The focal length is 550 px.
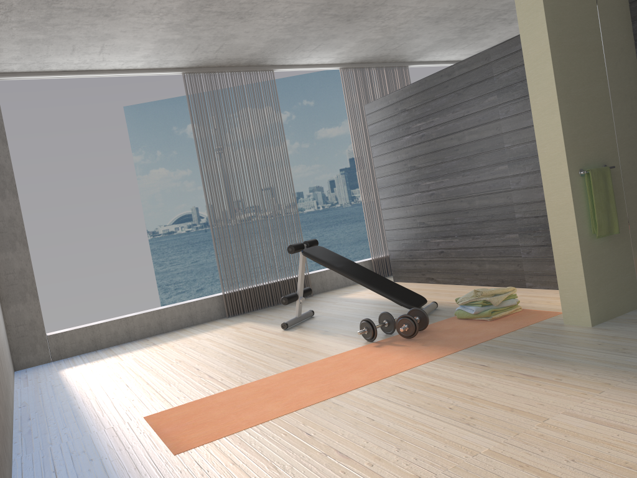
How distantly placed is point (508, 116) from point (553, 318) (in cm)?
189

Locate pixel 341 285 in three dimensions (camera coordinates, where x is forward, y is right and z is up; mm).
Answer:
(6938, 286, -591)

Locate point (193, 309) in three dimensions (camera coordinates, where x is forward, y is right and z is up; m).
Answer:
(6.03, -1.36, -0.77)

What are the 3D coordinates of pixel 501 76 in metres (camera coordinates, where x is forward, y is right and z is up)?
(4.76, 1.58, 1.40)

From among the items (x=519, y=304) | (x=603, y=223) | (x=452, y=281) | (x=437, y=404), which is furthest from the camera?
(x=452, y=281)

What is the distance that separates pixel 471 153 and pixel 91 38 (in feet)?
11.6

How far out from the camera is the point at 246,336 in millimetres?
4960

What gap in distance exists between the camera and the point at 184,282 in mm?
36210

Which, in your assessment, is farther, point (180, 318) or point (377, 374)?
point (180, 318)

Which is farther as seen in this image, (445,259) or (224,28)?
(445,259)

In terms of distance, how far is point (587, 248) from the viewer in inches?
135

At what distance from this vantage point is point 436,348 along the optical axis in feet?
11.6

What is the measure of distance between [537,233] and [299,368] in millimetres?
2446

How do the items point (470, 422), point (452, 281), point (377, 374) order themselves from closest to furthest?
point (470, 422)
point (377, 374)
point (452, 281)

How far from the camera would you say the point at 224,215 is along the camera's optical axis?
6.16 metres

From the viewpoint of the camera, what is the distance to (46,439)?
10.1 feet

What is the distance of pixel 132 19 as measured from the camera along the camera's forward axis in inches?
174

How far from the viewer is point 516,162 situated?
4788mm

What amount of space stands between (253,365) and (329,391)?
99cm

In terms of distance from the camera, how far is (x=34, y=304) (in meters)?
5.29

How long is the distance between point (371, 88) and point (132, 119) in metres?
31.7

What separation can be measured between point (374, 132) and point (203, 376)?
3736 millimetres

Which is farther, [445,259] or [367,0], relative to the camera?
[445,259]
